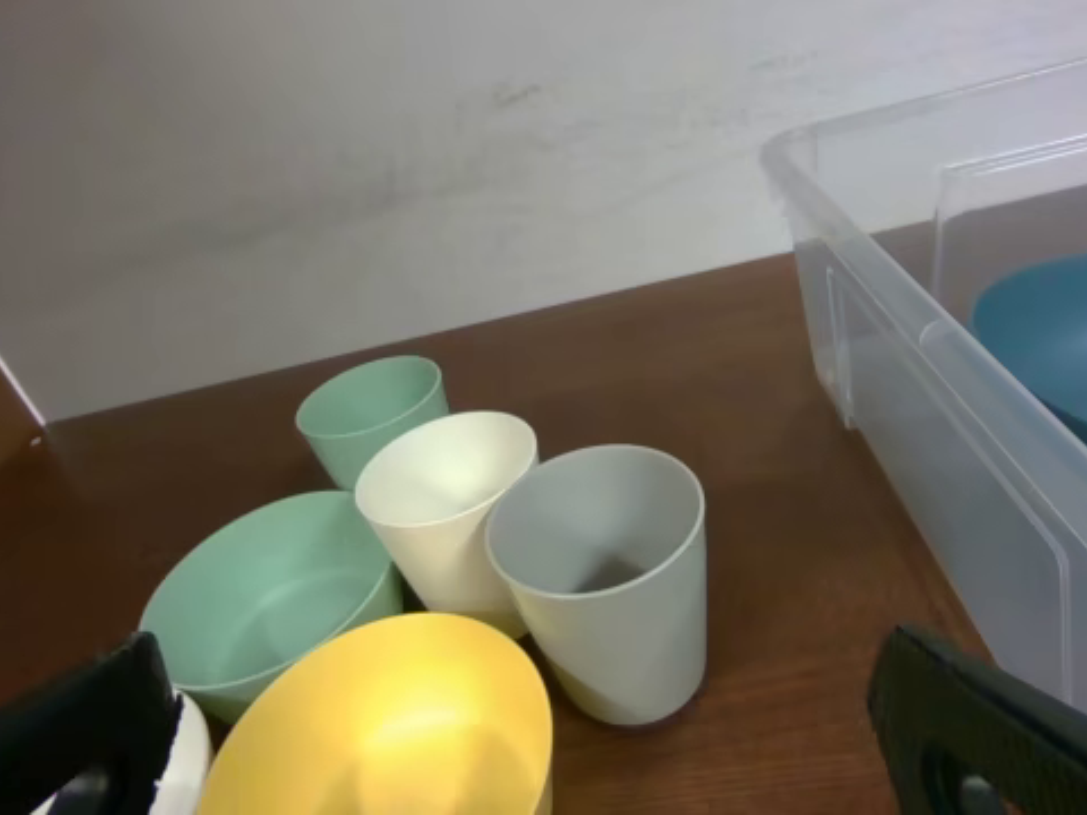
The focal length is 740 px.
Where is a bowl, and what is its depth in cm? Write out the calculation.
Location: (399, 725)
Edge pixels: (247, 714), (549, 714)
Size in pixels = 549 − 247 = 302 px
Actual size ≈ 10.8 cm
Depth = focal length × actual size / size in pixels = 740 × 10.8 / 302 = 26.5 cm
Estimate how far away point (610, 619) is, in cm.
22.6
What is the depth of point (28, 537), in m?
0.525
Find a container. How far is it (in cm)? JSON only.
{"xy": [1083, 157], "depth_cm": 38.8}
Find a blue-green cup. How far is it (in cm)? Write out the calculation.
Location: (383, 397)
Edge pixels: (315, 453), (431, 362)
Size in pixels = √((431 − 315)² + (453 − 362)²) = 147 px
Actual size ≈ 7.7 cm
Depth = focal length × actual size / size in pixels = 740 × 7.7 / 147 = 38.8 cm
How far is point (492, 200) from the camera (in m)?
0.585
